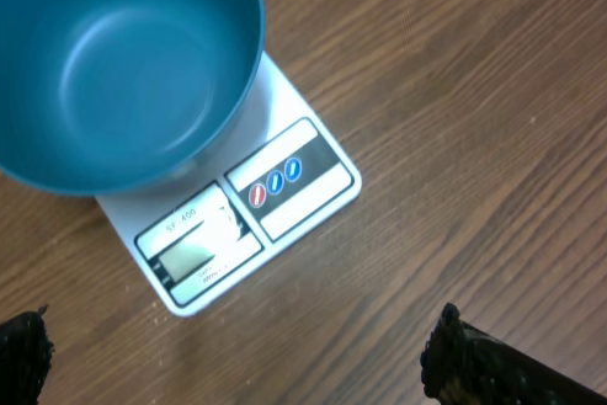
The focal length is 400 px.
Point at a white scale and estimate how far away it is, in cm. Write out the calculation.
Location: (203, 225)
Edge pixels: (134, 258), (319, 118)
Apparent span = √((319 − 134)² + (258 − 118)²) = 232 px
Actual span ≈ 15.2 cm
Distance from the camera = focal length × actual span / apparent span = 400 × 15.2 / 232 = 26.2 cm
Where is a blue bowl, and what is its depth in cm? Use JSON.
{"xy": [102, 59], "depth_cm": 26.9}
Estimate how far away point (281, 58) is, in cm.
29.8
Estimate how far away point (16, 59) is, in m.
0.243
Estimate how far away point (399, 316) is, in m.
0.256
